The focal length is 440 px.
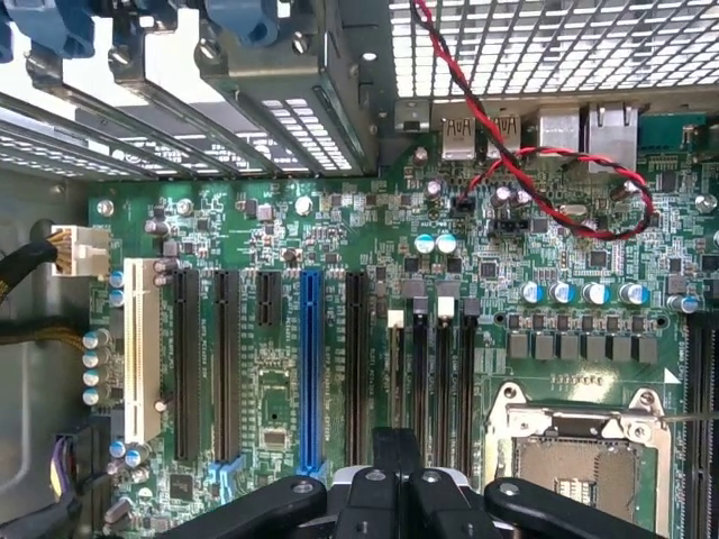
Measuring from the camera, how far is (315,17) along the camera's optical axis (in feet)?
0.298

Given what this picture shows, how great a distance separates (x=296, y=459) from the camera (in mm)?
209

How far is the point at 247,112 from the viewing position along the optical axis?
113mm

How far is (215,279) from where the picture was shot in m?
0.201

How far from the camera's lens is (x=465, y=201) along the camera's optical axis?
6.93 inches

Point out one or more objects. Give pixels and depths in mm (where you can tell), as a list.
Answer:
- motherboard (281, 226): 207 mm
- twisted red-and-black wire (539, 168)

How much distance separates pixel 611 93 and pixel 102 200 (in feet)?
0.742

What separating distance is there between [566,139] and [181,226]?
17.2 cm

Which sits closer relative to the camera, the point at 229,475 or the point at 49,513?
the point at 49,513

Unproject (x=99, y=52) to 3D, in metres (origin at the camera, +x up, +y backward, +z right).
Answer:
(0.050, -0.098, -0.058)

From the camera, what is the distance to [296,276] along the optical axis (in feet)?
0.678

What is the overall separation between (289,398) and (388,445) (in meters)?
0.089

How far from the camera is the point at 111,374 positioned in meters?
0.218

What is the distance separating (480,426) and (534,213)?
9.7 centimetres

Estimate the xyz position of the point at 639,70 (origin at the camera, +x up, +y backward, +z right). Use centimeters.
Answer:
(6.4, -13.6, 8.8)

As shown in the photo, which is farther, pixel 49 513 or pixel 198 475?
pixel 198 475

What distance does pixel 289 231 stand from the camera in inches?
8.14

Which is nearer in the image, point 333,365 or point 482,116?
point 482,116
